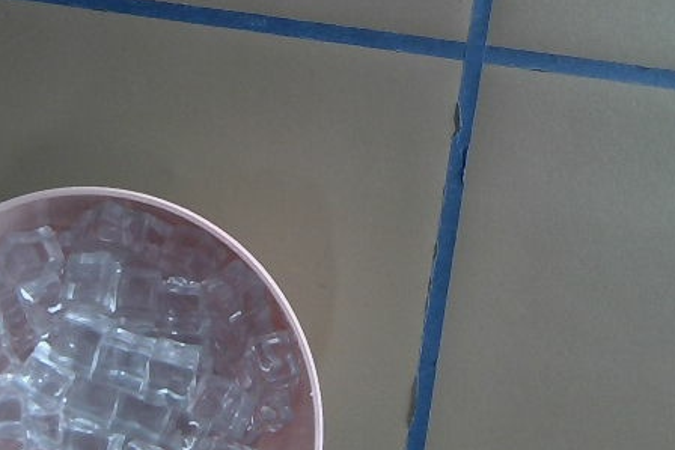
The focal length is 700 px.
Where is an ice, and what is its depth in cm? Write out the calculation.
Location: (124, 352)
Opposite edges: (117, 385), (130, 331)
Size in pixels = sqrt((130 - 117)^2 + (385 - 331)^2) = 56 px
Actual size ≈ 2.5 cm
Distance = focal length * actual size / size in pixels = 700 * 2.5 / 56 = 31.2 cm
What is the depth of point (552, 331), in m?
0.378
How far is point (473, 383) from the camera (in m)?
0.380
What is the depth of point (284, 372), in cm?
33.5
